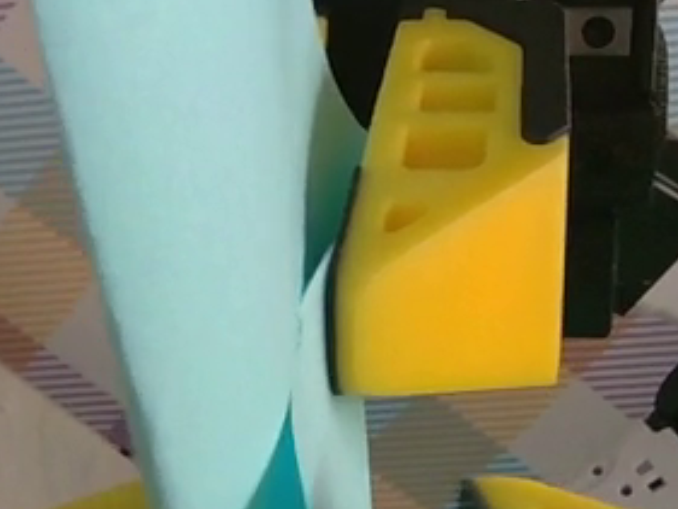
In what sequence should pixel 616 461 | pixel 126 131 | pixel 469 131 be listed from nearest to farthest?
pixel 126 131
pixel 469 131
pixel 616 461

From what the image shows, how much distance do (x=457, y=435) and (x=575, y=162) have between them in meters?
0.647

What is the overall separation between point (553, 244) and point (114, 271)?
0.077 meters

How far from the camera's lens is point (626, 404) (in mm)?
783

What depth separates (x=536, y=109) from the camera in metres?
0.125

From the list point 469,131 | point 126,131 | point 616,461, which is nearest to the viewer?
point 126,131

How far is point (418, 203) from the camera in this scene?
0.112 m

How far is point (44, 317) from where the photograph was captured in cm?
78.2

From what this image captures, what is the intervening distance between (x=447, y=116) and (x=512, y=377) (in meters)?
0.035

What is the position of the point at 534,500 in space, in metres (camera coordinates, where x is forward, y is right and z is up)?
(0.084, 0.017, -0.021)

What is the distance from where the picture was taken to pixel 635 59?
0.586 feet

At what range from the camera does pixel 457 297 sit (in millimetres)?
113

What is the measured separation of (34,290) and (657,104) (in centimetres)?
67.1

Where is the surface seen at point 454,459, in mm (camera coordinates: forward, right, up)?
(809, 96, -169)

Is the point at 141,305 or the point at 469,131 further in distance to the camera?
the point at 469,131

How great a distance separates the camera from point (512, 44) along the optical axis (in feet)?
0.457

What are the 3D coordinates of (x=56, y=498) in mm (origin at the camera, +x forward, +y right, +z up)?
(648, -190, -163)

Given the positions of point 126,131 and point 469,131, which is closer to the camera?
point 126,131

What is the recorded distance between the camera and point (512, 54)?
0.137 m

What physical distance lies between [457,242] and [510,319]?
1.5cm

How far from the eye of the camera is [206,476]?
0.067 m

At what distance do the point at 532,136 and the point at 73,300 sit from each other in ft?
2.302
